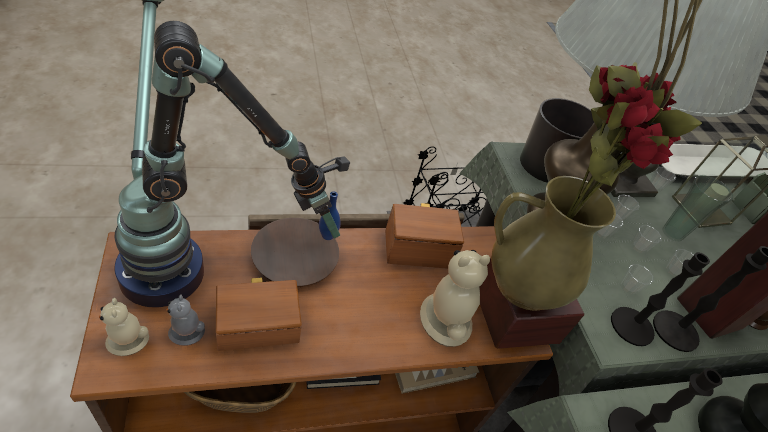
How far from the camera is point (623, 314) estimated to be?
46.51 inches

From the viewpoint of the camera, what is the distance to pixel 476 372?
141.7 cm

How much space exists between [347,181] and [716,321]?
1.63m

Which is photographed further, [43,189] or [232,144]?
[232,144]

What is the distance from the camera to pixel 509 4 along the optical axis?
4.29m

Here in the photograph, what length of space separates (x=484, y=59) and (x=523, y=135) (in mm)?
842

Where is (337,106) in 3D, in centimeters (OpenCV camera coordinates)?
(-26.1, -61.5, 283.9)

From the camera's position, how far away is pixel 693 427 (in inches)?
40.52

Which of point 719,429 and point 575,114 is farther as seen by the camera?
point 575,114

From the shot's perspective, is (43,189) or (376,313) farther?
(43,189)

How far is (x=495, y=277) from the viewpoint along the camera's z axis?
42.24 inches

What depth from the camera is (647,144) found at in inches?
29.49

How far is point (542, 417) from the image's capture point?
106.8 centimetres

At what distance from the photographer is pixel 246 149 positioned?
2460 mm

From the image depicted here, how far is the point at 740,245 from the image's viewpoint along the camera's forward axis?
43.22 inches

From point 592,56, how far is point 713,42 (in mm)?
189

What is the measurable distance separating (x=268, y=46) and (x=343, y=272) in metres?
2.34

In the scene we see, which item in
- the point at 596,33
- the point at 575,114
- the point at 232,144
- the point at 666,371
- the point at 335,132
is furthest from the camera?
the point at 335,132

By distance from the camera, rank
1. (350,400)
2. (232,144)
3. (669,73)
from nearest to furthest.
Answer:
(669,73) → (350,400) → (232,144)

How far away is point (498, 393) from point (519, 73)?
265.3 cm

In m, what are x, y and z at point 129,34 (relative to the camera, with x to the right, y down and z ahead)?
(-1.484, -1.058, 2.946)

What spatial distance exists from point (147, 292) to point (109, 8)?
277.8 centimetres

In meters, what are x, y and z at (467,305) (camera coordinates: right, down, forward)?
(0.175, 0.187, 1.058)
